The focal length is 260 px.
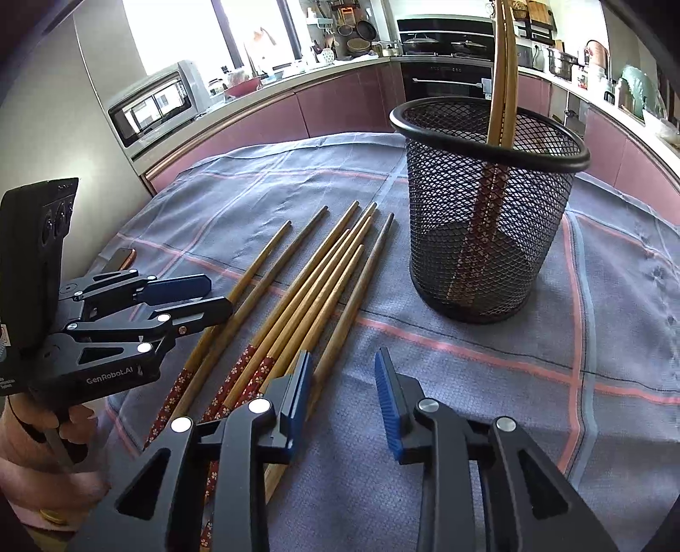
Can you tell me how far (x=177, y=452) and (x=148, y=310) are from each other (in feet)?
0.631

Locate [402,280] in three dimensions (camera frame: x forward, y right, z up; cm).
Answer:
(15.8, 3.7, 0.8)

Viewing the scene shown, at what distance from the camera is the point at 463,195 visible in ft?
0.269

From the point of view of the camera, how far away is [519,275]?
0.329 feet

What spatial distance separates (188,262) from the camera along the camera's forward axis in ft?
0.721

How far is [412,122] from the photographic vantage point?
10.1cm

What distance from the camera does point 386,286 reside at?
0.157 metres

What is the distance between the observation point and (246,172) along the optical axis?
1.058 ft

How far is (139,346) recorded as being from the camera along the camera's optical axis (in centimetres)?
9.4

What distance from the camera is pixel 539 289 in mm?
127

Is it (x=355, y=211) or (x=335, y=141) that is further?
(x=335, y=141)

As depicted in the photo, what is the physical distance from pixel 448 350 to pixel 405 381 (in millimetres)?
42

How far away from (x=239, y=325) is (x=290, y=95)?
1076 millimetres

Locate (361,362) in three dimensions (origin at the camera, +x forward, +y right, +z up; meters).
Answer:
(0.130, 0.010, -0.035)

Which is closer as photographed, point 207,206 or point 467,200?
point 467,200

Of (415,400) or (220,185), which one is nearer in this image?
(415,400)

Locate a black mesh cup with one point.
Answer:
[489, 212]

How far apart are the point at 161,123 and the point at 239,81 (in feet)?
2.457
